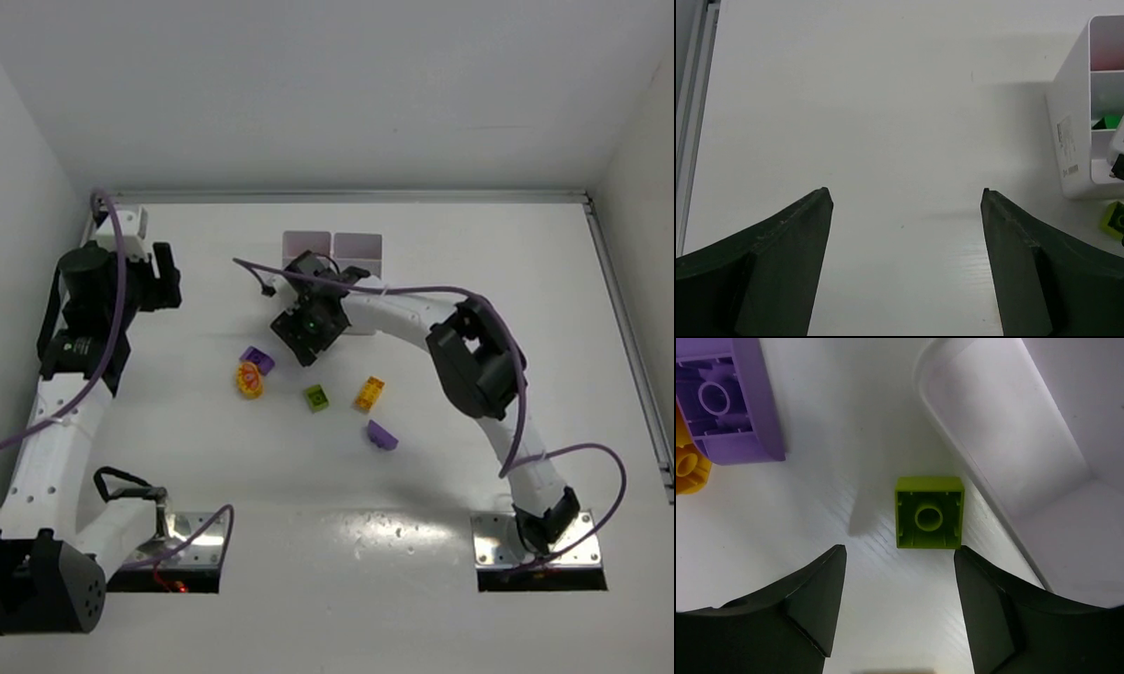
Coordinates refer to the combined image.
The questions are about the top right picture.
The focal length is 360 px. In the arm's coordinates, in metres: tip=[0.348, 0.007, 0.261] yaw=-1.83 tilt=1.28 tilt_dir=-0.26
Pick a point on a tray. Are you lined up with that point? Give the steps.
Tray: at (1079, 128)
Where the gripper would land, going straight down: (915, 263)
Gap right in the picture ≈ 0.165 m
Gap up in the picture ≈ 0.119 m
Picture right, in the arm's axes = (cos(yaw), sin(yaw)) = (cos(-1.83), sin(-1.83)) = (-0.256, -0.967)
Picture up, in the arm's axes = (-sin(yaw), cos(yaw)) = (0.967, -0.256)
Move = gap right × picture right + gap up × picture up = 0.165 × (-0.256, -0.967) + 0.119 × (0.967, -0.256) = (0.073, -0.190) m
Goal = tip + move = (0.348, 0.007) + (0.073, -0.190) = (0.421, -0.183) m
Length of the move = √(0.073² + (-0.190)²) = 0.204 m
Lined up (within 0.02 m)? 0.204 ≥ 0.02, so no
